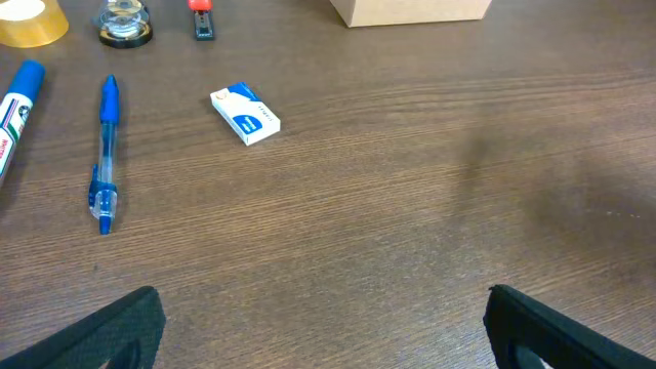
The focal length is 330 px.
Question: Compute the lateral displacement of the box at column 251, row 118 from the center of the fingertips. (Unit: cm) Roughly is fine.
Answer: Left 6 cm

Question: Is the yellow tape roll positioned to the left or right of the gripper in this frame?
Answer: Left

Question: If we only count the gripper's forward direction, how far is the yellow tape roll from the fingertips? (Unit: cm) Roughly is fine.
Answer: 24 cm

Question: How much farther forward along the approach axis is the box at column 251, row 118 than the fingertips? (Unit: cm) Roughly is fine.
Answer: 18 cm

Question: In the gripper frame, how far must I translate up or down so I'm aligned with the yellow tape roll? (Unit: cm) Roughly is fine.
Answer: Up 8 cm

